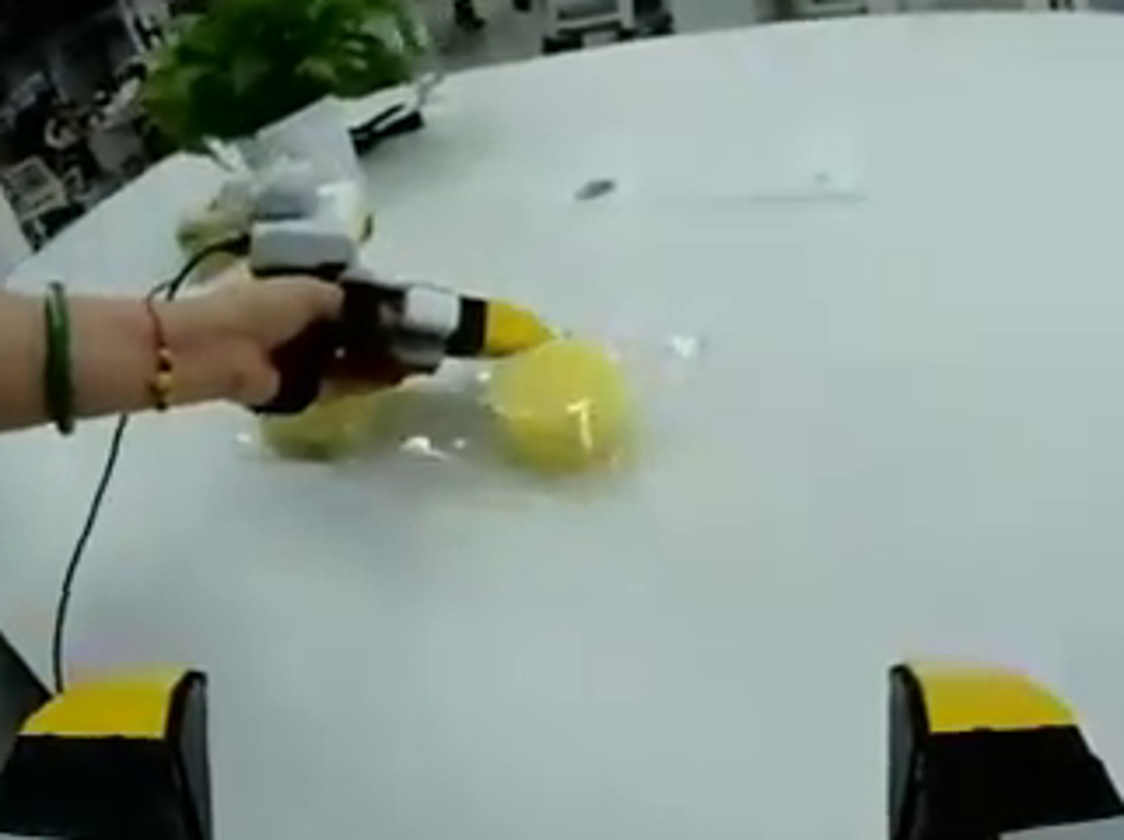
Of the two objects, the plant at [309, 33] and the yellow silicone block at [558, 400], the one with the shorter real length is the yellow silicone block.
Compared with the plant, the yellow silicone block at [558, 400] sits to the right in the photo.
With the plant as reference, camera depth of the yellow silicone block at [558, 400]: closer.
In image terms, the vertical direction the plant must move to reach the yellow silicone block at [558, 400] is down.
